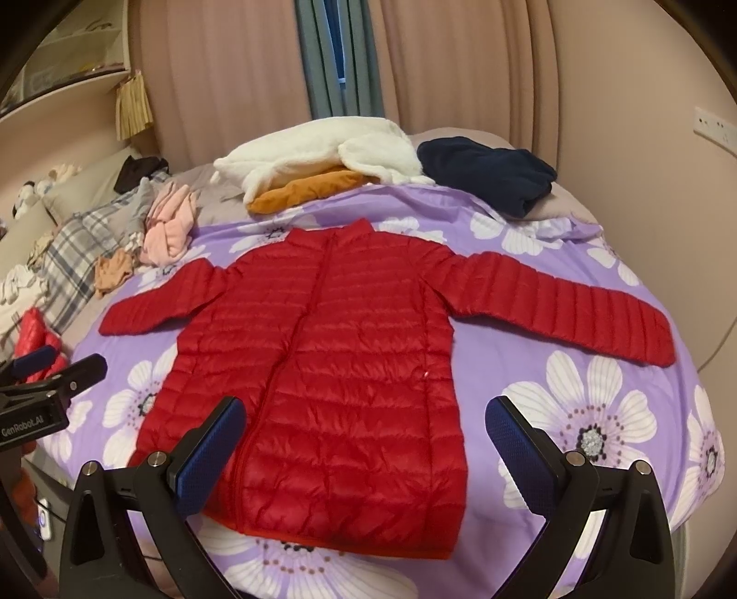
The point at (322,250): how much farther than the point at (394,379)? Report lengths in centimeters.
23.0 cm
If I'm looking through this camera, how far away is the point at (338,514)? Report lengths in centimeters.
19.6 cm
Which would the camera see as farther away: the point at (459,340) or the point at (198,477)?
The point at (459,340)
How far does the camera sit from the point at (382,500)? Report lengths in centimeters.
20.5 cm
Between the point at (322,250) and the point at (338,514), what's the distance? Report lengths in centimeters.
45.1 cm
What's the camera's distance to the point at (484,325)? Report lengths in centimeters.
36.3 cm
